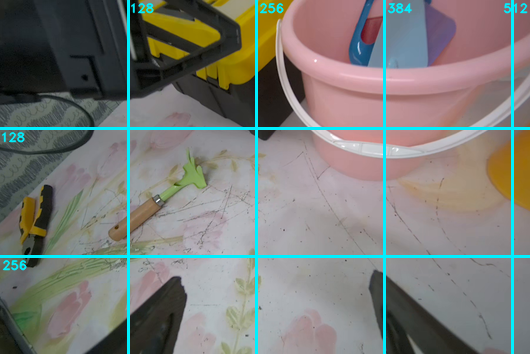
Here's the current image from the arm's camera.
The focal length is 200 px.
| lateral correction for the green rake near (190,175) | left: 0.155 meters |
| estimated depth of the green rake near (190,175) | 0.358 meters |
